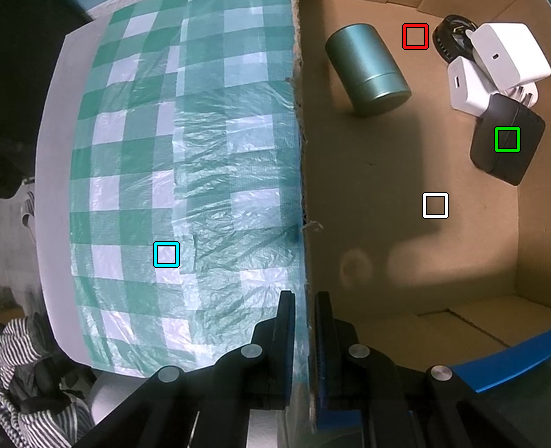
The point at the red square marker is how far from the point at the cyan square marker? Approximately 295 millimetres
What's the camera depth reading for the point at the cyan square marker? Approximately 201 millimetres
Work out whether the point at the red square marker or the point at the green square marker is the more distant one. The point at the red square marker
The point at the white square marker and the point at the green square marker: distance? Approximately 82 millimetres
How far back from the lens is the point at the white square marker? Approximately 188 millimetres
